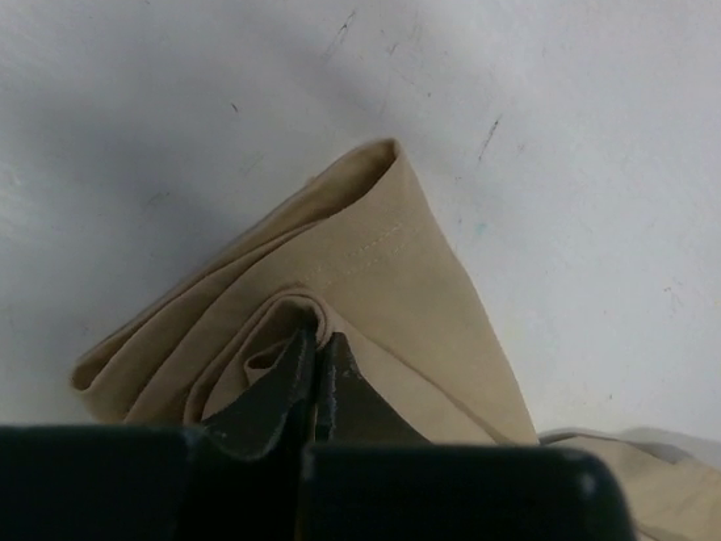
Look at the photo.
> How much distance separates the camera from the surface at <590, 231> (centimeters)? Tell me briefly.
Approximately 22.5 cm.
> What's the range from the camera to the surface at <386, 16> (centimeters)? Answer in a sentence.
The surface at <386, 16> sits about 14.4 cm away.
> Compare the depth of the surface at <575, 300> and the surface at <164, 238>. Which is farther? Answer in a sentence.
The surface at <575, 300> is farther.
> Is it the case that the surface at <346, 139> is closer to the camera than the surface at <519, 359>? Reply YES or NO.
YES
